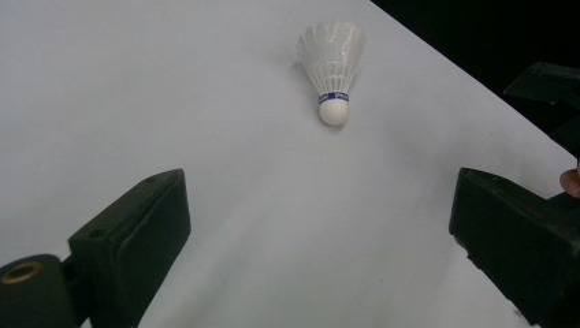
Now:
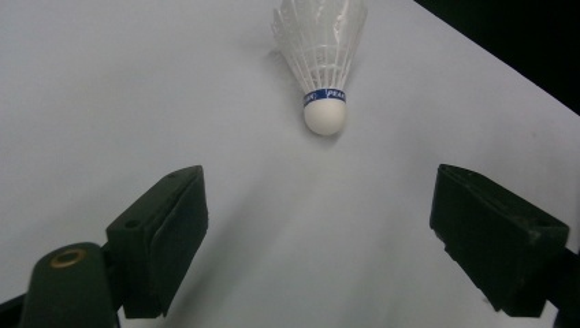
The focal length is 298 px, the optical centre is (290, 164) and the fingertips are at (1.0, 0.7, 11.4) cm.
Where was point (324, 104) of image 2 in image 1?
[333, 103]
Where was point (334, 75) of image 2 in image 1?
[341, 83]
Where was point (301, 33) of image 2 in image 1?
[319, 53]
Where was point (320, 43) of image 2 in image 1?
[332, 60]
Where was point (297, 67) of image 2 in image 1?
[315, 76]
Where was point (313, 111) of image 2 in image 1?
[325, 107]
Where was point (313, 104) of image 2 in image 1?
[326, 103]
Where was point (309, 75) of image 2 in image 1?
[324, 82]
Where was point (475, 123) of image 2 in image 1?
[446, 123]
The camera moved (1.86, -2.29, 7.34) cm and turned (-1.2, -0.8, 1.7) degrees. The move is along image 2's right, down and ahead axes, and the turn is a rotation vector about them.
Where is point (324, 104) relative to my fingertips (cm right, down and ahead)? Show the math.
In image 1: (333, 103)
Lens distortion: small
With the camera's turn undone = (333, 103) rotated by (1.2, 0.8, -1.7) degrees = (336, 95)
Parallax in x = 336 − 324 = 12 px
Pixels from centre = 336 − 290 = 46 px
Depth = (focal length × move right − pixels from centre × move ahead) / parallax = (298 × 1.86 − 46 × 7.34) / 12 = (554.28 − 337.64) / 12 = 216.64 / 12 = 18.1 cm
Right of the camera = (x − centre x) × depth / focal length = (324 − 290) × 18.1 / 298 = 2.1 cm
Down from the camera = (y − centre y) × depth / focal length = (104 − 164) × 18.1 / 298 = -3.6 cm
From the fingertips = (right, down, depth) − fingertips = (2.1, -3.6, 18.1) − (1.0, 0.7, 11.4) = (1.1, -4.3, 6.7) cm
Is that point where the fingertips would close? no
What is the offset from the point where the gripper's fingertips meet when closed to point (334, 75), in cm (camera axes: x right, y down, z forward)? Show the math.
In image 1: (341, 83)
Lens distortion: small
With the camera's turn undone = (341, 83) rotated by (1.2, 0.8, -1.7) degrees = (343, 74)
Parallax in x = 343 − 334 = 9 px, too small to triangulate
Depth ≈ 17.7 cm
Right of the camera = (x − centre x) × depth / focal length = (334 − 290) × 17.7 / 298 = 2.6 cm
Down from the camera = (y − centre y) × depth / focal length = (75 − 164) × 17.7 / 298 = -5.3 cm
From the fingertips = (right, down, depth) − fingertips = (2.6, -5.3, 17.7) − (1.0, 0.7, 11.4) = (1.6, -6.0, 6.3) cm
Is that point where the fingertips would close? no
